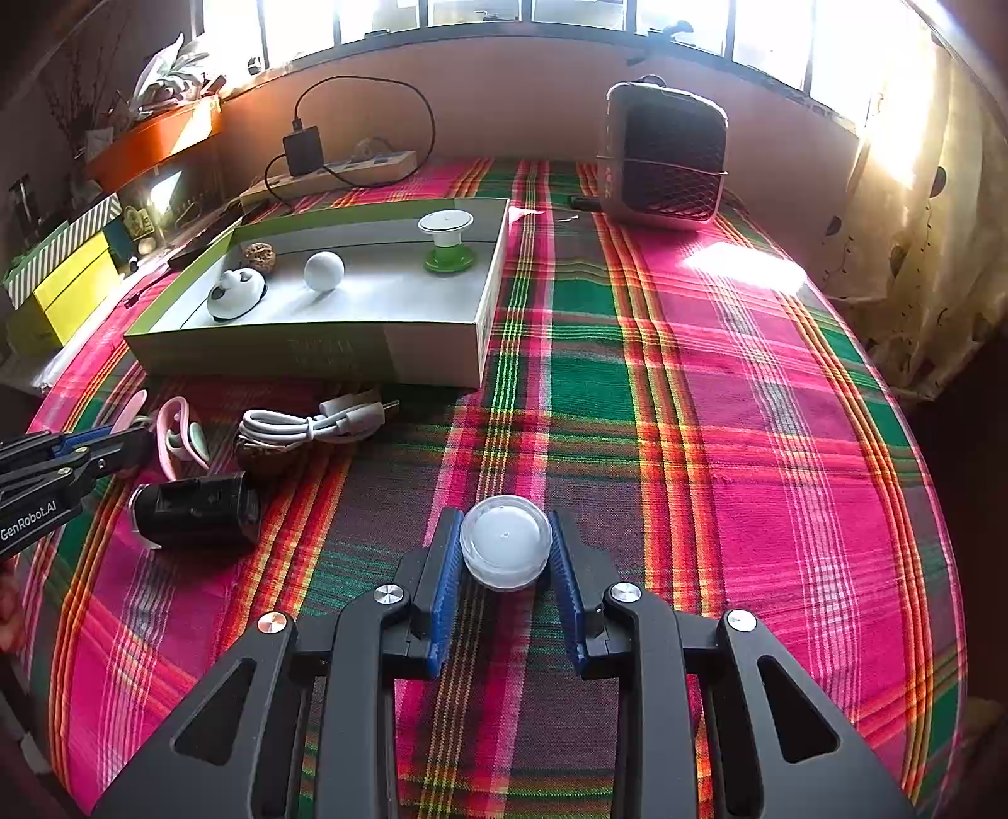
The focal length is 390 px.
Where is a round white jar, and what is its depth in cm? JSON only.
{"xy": [505, 541], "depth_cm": 11.0}
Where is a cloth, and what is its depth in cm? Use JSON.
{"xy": [693, 410], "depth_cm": 16.2}
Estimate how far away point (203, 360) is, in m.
0.168
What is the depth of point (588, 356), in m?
0.183
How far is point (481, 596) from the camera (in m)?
0.114
